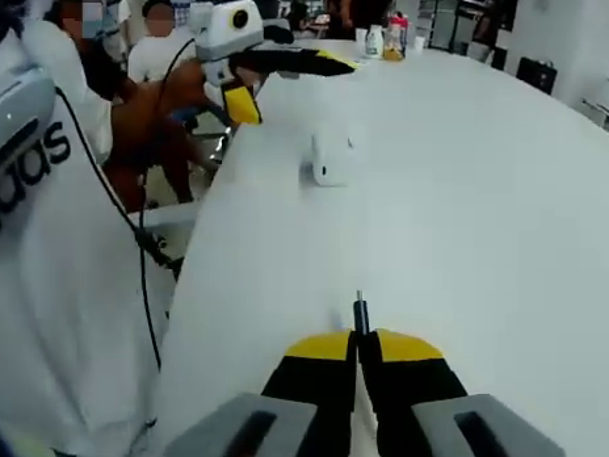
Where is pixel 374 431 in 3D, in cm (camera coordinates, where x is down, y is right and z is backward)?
(10.0, 2.8, -10.6)

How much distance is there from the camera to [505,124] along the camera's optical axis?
1.342ft

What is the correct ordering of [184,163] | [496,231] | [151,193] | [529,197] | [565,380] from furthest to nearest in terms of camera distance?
[151,193] > [184,163] > [529,197] > [496,231] > [565,380]

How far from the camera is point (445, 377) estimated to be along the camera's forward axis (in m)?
0.068

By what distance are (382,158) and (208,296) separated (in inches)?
9.02

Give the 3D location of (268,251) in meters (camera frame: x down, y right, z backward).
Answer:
(0.016, -0.026, -0.198)

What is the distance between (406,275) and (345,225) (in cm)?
6.3

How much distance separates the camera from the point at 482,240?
19.3cm

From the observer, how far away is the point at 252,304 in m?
0.167

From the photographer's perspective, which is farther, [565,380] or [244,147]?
[244,147]

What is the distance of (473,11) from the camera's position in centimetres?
396.4

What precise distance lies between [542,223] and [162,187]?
1761 millimetres

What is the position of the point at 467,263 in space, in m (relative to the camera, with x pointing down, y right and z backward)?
(0.028, 0.119, -0.178)

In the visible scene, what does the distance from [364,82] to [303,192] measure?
0.460 metres

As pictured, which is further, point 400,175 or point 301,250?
point 400,175

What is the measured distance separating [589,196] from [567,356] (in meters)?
0.294

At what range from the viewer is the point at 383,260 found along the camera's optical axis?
0.612ft

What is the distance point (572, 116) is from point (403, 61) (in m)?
0.720

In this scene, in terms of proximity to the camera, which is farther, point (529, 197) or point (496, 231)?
point (529, 197)

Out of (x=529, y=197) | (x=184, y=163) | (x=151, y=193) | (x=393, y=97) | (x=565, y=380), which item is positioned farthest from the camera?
(x=151, y=193)

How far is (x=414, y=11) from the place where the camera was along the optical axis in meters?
4.954

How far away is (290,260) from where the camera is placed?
0.191 m

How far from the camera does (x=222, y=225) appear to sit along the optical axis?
0.220 metres
